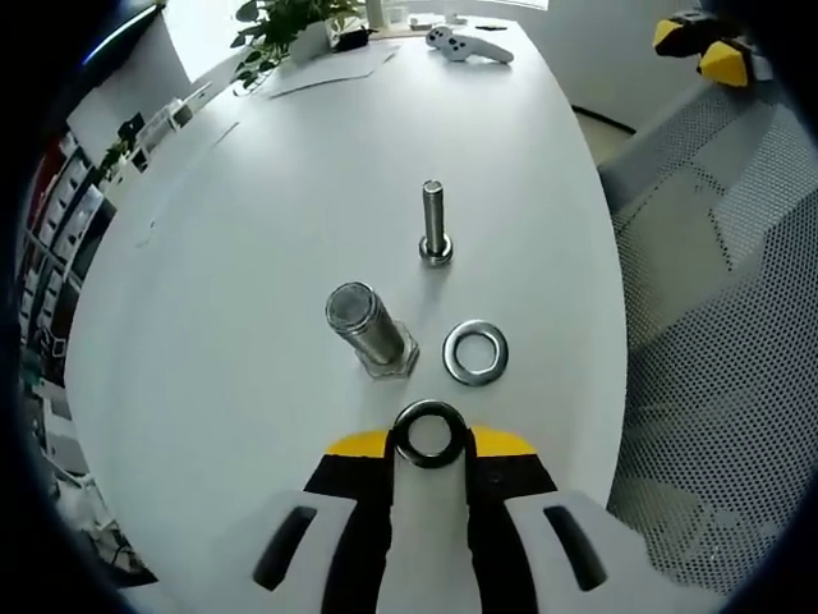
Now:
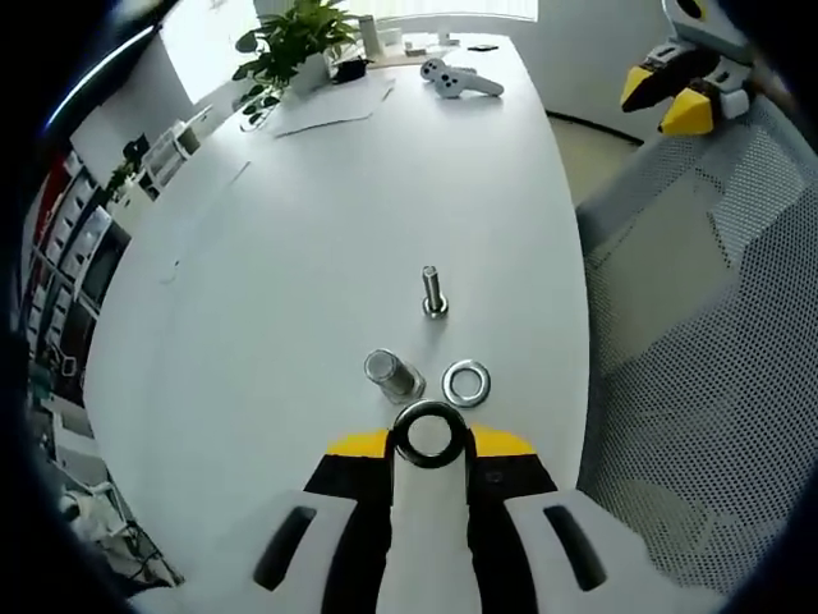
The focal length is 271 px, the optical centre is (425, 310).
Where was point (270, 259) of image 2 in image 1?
[245, 208]
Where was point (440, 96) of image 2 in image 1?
[446, 60]
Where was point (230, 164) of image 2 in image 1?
[219, 126]
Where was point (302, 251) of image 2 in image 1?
[280, 197]
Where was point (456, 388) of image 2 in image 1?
[462, 358]
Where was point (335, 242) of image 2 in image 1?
[318, 186]
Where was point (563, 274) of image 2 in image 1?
[588, 229]
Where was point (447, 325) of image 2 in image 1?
[451, 274]
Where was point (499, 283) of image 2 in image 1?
[515, 231]
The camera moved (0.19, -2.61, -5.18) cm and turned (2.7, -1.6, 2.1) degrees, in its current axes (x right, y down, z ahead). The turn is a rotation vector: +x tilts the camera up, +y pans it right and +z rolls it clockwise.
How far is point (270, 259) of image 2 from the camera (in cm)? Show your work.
Match in image 1: (245, 208)
Lens distortion: too large to triangulate
Depth by eye ≈ 27.8 cm
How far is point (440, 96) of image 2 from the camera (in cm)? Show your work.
Match in image 1: (446, 60)
Lens distortion: too large to triangulate
Depth by eye ≈ 41.8 cm
